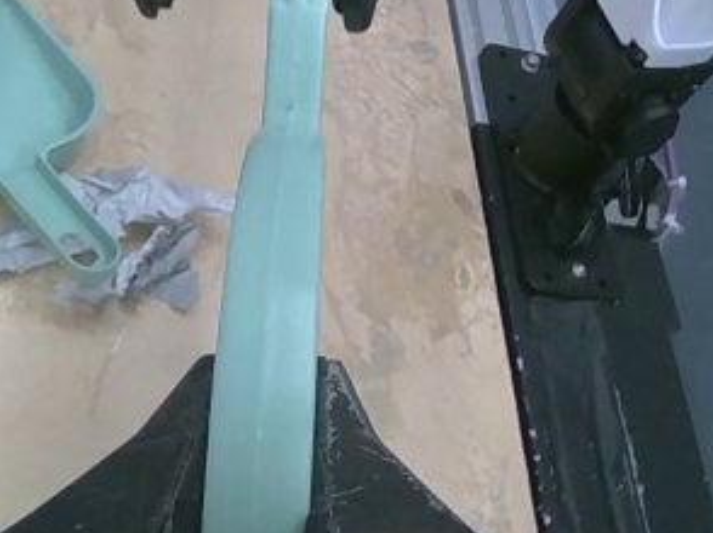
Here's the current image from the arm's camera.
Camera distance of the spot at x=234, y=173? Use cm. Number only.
55.1
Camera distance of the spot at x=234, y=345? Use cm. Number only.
10.0
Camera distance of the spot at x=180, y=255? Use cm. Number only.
49.9
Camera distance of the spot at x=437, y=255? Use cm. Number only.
57.9
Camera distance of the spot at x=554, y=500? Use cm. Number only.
52.1
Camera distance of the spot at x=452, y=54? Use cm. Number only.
67.4
